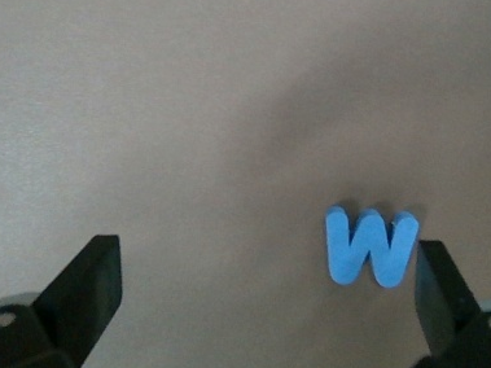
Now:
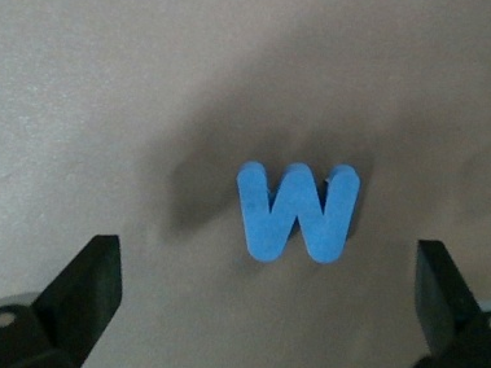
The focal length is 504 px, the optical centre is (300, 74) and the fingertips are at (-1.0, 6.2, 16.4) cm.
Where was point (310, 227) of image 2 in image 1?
[378, 259]
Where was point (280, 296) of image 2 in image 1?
[351, 313]
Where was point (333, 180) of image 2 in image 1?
[398, 224]
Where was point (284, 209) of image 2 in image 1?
[360, 244]
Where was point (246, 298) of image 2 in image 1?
[324, 314]
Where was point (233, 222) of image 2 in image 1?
[320, 253]
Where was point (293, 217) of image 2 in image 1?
[366, 251]
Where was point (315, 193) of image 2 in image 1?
[384, 233]
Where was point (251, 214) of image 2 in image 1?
[335, 247]
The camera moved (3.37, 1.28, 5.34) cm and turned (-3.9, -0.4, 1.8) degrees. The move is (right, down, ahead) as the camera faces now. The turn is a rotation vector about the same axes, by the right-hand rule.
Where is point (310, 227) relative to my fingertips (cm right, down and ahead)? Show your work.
Match in image 1: (378, 259)
Lens distortion: small
With the camera's turn undone = (378, 259) rotated by (3.9, 0.4, -1.8) degrees = (385, 219)
Shift in x = 385 - 310 = 75 px
Pixels from centre = 385 - 300 = 85 px
Depth = (focal length * move right - pixels from centre * move ahead) / shift = (504 * 3.37 - 85 * 5.34) / 75 = (1698.48 - 453.9) / 75 = 1244.58 / 75 = 16.6 cm
Right of the camera = (x - centre x) * depth / focal length = (310 - 300) * 16.6 / 504 = 0.3 cm
Down from the camera = (y - centre y) * depth / focal length = (227 - 74) * 16.6 / 504 = 5.0 cm
Offset = (right, down, depth) - fingertips = (0.3, 5.0, 16.6) - (-1.0, 6.2, 16.4) = (1.3, -1.2, 0.2) cm
Is that point where the fingertips would close? maybe
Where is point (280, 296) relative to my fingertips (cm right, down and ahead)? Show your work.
Match in image 1: (351, 313)
Lens distortion: small
With the camera's turn undone = (351, 313) rotated by (3.9, 0.4, -1.8) degrees = (360, 271)
Shift in x = 360 - 280 = 80 px
Pixels from centre = 360 - 300 = 60 px
Depth = (focal length * move right - pixels from centre * move ahead) / shift = (504 * 3.37 - 60 * 5.34) / 80 = (1698.48 - 320.4) / 80 = 1378.08 / 80 = 17.2 cm
Right of the camera = (x - centre x) * depth / focal length = (280 - 300) * 17.2 / 504 = -0.7 cm
Down from the camera = (y - centre y) * depth / focal length = (296 - 74) * 17.2 / 504 = 7.6 cm
Offset = (right, down, depth) - fingertips = (-0.7, 7.6, 17.2) - (-1.0, 6.2, 16.4) = (0.3, 1.4, 0.8) cm
Is that point where the fingertips would close? maybe
